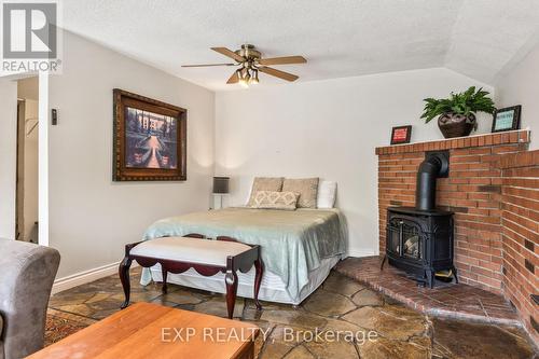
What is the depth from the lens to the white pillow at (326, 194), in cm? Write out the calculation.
Edges: (328, 180), (325, 208)
Physical span across the view ~ 38.6 cm
Span in pixels = sqrt((328 - 325)**2 + (208 - 180)**2) = 28 px
Focal length ~ 310 px
Distance = focal length * physical span / span in pixels = 310 * 38.6 / 28 = 427.4 cm
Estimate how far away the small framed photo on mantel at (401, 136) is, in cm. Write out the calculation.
Edges: (390, 135), (411, 134)
Physical span across the view ~ 25.5 cm
Span in pixels = sqrt((411 - 390)**2 + (135 - 134)**2) = 21 px
Distance = focal length * physical span / span in pixels = 310 * 25.5 / 21 = 376.4 cm
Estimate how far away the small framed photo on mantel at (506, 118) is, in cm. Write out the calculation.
Edges: (492, 119), (520, 119)
Physical span across the view ~ 26.1 cm
Span in pixels = 520 - 492 = 28 px
Distance = focal length * physical span / span in pixels = 310 * 26.1 / 28 = 289.0 cm
